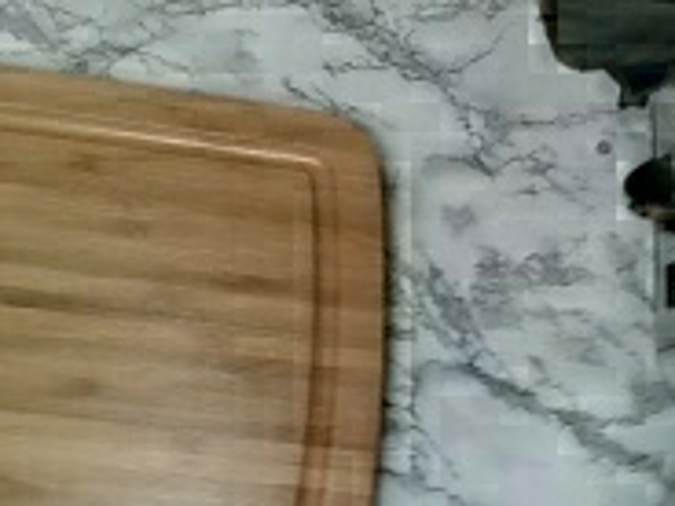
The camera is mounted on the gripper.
The photo places the surface at (533,434) at a depth of 42.3 centimeters.
Taking depth into account, the surface at (482,177) and the surface at (599,346) are 8.0 centimeters apart.
The Euclidean distance from the surface at (5,295) to the surface at (218,375) measures 8.0 centimeters.
From the lens, the surface at (218,375) is about 41.2 centimeters away.
From the lens, the surface at (614,423) is about 42.3 centimeters away.
The surface at (302,320) sits 41.6 centimeters from the camera.
